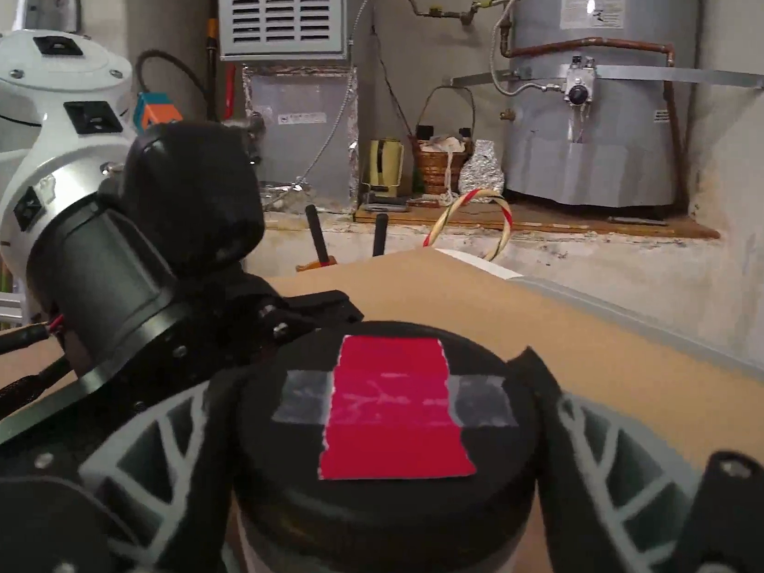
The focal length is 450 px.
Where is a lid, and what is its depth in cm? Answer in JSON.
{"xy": [385, 510], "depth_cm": 7.3}
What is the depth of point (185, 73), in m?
1.47
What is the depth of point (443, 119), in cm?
172.7
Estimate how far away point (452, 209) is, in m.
1.14
